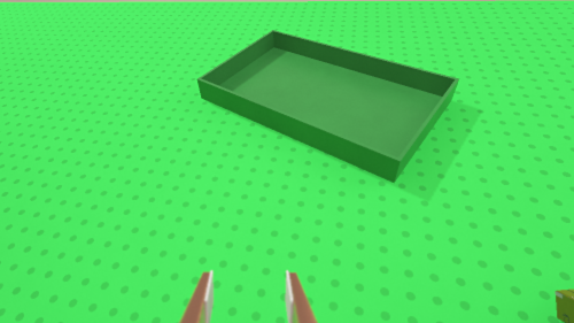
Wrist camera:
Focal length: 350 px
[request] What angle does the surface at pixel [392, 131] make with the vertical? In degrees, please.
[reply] 90
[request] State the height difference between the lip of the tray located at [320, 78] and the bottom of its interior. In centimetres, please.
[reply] 1.7
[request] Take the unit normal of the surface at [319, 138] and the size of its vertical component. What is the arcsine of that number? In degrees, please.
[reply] 0
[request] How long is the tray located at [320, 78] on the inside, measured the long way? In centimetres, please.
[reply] 17.3
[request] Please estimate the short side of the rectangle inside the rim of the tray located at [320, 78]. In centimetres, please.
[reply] 10.3
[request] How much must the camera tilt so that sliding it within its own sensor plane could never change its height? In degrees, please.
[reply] 45
